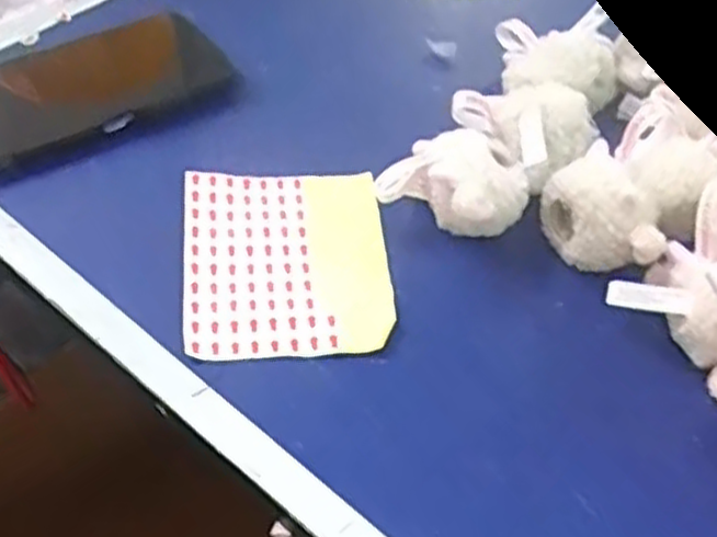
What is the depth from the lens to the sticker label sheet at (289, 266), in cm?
42.7
